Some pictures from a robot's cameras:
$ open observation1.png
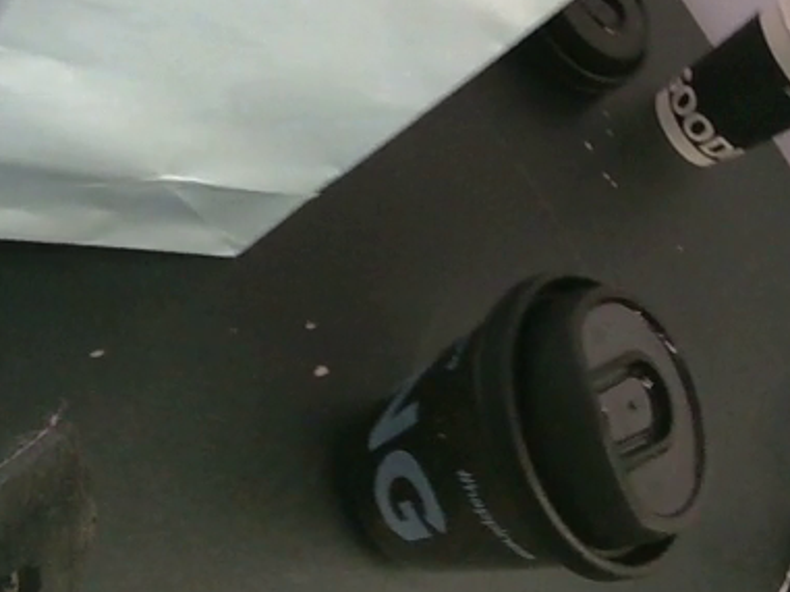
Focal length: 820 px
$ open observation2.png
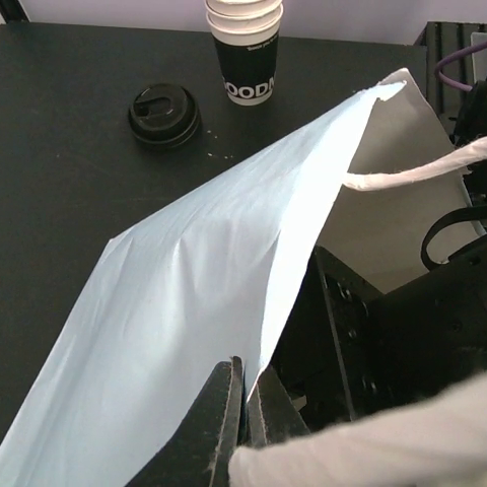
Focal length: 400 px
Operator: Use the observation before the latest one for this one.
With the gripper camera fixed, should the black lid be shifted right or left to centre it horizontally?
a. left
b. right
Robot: a
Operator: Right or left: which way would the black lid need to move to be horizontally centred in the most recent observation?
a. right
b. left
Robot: a
